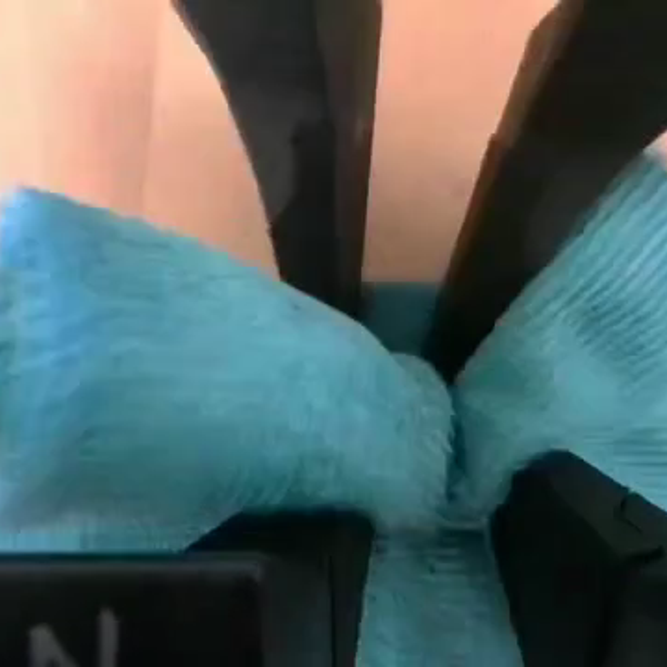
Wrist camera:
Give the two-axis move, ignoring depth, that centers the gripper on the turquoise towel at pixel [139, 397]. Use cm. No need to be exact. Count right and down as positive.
-4, -2
